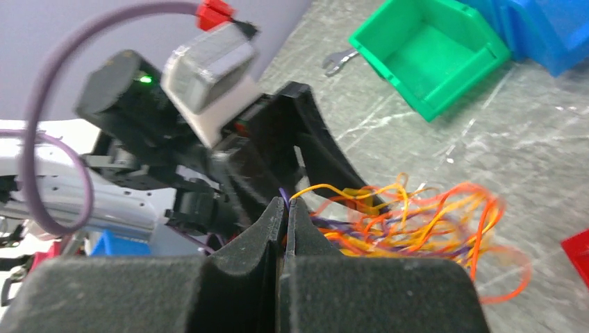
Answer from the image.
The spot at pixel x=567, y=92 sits 12.9 inches from the camera.
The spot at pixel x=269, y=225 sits 4.1 inches from the camera.
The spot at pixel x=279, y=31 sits 29.9 inches from the camera.
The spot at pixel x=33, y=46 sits 21.2 inches from the camera.
